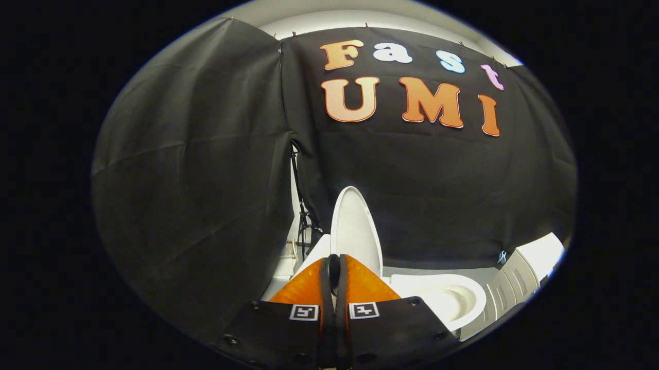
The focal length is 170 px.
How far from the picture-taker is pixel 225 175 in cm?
72.9

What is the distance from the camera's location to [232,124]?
0.68 metres

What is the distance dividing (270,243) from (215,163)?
87.5cm

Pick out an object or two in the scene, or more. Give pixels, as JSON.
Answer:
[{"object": "toilet lid", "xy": [352, 225]}, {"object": "toilet bowl", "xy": [447, 300]}, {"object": "thin dark stand", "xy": [301, 205]}]

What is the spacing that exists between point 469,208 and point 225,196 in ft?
5.21

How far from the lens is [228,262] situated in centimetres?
75.8

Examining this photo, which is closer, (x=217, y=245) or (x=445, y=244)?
(x=217, y=245)

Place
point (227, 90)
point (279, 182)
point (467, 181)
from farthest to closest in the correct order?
point (279, 182) > point (467, 181) > point (227, 90)

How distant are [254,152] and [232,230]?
56.2 cm

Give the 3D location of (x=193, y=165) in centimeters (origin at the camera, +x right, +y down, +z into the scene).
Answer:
(-60.8, -11.1, 51.1)

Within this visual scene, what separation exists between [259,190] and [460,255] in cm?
180.1

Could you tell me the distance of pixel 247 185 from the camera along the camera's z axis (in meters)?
0.92

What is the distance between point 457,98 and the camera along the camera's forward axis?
630 mm

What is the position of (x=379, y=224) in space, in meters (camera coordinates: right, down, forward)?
(0.350, 0.320, 1.219)

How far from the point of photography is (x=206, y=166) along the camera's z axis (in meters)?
0.59

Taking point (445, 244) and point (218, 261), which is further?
point (445, 244)

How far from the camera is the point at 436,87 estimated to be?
655 millimetres

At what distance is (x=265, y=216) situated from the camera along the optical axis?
1136 millimetres
